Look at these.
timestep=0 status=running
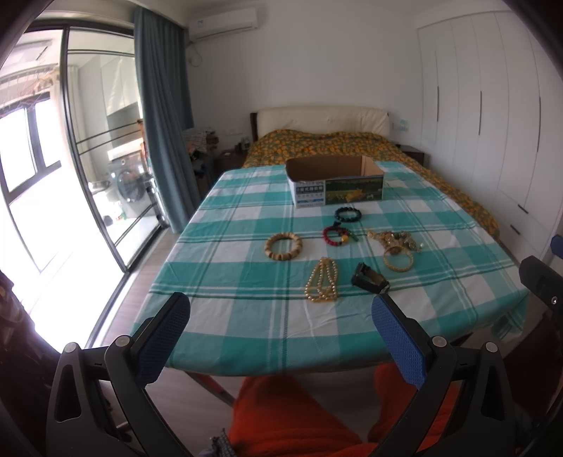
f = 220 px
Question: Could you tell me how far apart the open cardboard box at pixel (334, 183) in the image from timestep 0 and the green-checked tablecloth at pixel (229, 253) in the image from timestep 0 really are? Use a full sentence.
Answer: A string stretched from the open cardboard box at pixel (334, 183) in the image from timestep 0 to the green-checked tablecloth at pixel (229, 253) in the image from timestep 0 would measure 0.337m.

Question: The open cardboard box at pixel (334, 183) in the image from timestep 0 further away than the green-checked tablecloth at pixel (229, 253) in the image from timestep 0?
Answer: Yes

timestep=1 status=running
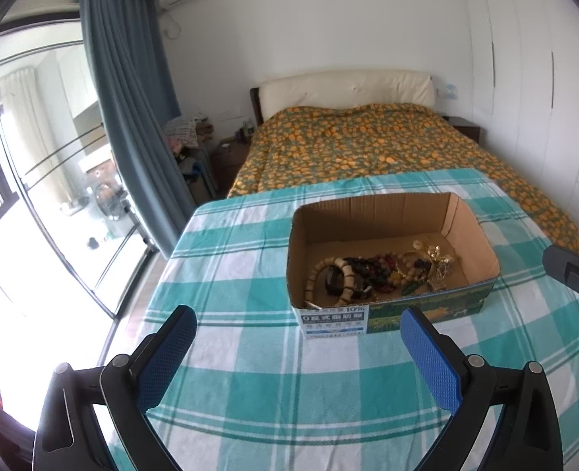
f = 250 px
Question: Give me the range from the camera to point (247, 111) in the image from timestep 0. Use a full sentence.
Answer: The scene depth at point (247, 111) in the image from timestep 0 is 2.414m.

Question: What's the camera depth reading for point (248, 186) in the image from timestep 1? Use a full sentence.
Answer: Along the camera's viewing axis, point (248, 186) in the image from timestep 1 is 1.367m out.

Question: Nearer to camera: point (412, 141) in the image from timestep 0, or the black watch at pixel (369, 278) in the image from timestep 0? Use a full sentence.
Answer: Out of point (412, 141) in the image from timestep 0 and the black watch at pixel (369, 278) in the image from timestep 0, closest to the camera is the black watch at pixel (369, 278) in the image from timestep 0.

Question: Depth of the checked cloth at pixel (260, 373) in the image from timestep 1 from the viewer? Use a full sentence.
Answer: Along the camera's viewing axis, the checked cloth at pixel (260, 373) in the image from timestep 1 is 0.295m out.

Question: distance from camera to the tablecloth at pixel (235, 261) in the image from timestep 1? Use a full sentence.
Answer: The scene depth at the tablecloth at pixel (235, 261) in the image from timestep 1 is 0.478m.

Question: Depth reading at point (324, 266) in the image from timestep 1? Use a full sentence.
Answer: Point (324, 266) in the image from timestep 1 appears at a camera distance of 0.364m.

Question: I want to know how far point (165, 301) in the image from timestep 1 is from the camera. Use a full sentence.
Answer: The distance between the lens and point (165, 301) in the image from timestep 1 is 0.426m.

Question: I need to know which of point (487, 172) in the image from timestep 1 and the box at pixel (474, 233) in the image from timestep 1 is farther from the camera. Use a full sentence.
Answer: Seen from the camera, of point (487, 172) in the image from timestep 1 and the box at pixel (474, 233) in the image from timestep 1 the further one is point (487, 172) in the image from timestep 1.

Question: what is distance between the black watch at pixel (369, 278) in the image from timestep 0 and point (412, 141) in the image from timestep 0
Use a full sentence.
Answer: Between the black watch at pixel (369, 278) in the image from timestep 0 and point (412, 141) in the image from timestep 0, the distance is 3.094m.

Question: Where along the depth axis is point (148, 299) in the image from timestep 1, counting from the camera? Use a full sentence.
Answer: The camera's distance to point (148, 299) in the image from timestep 1 comes out to 1.499m.

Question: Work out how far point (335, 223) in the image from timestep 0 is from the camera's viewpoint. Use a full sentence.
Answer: From the lens, point (335, 223) in the image from timestep 0 is about 0.511m away.

